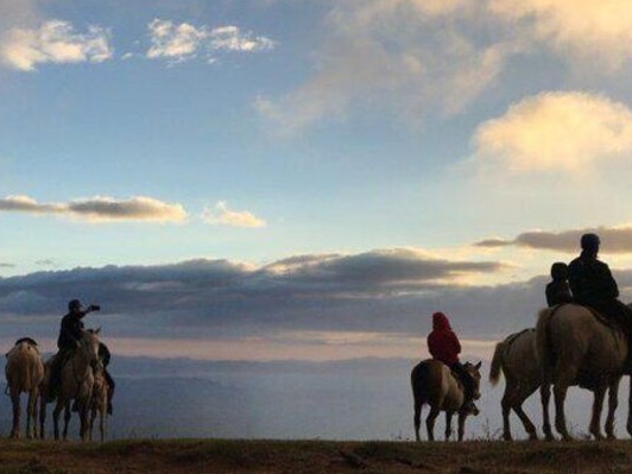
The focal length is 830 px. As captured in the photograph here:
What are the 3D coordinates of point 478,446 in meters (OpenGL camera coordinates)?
(3.37, -4.36, -17.68)

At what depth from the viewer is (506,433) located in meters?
20.2

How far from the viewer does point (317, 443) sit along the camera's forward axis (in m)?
18.5

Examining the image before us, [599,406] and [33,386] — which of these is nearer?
[599,406]

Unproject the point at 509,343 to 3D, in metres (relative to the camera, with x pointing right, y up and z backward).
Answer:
(4.93, -2.73, -21.59)

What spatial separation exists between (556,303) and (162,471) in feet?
34.2

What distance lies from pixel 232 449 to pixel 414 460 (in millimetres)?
3890

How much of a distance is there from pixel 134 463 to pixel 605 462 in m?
9.36

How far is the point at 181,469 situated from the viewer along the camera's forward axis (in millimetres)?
17070

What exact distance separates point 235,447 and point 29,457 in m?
4.32

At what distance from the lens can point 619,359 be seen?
61.5 feet

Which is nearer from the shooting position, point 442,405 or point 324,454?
point 324,454

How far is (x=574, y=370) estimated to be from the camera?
18298 millimetres

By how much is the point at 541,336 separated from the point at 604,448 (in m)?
3.31

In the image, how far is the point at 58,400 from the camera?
26333 mm

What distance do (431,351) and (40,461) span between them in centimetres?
1266

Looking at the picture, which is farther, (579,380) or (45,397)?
(45,397)

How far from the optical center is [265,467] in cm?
1682

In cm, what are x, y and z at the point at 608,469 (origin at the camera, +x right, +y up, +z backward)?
(489, -389, -1427)

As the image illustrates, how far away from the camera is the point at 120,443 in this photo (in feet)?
62.2

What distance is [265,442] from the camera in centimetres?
1819
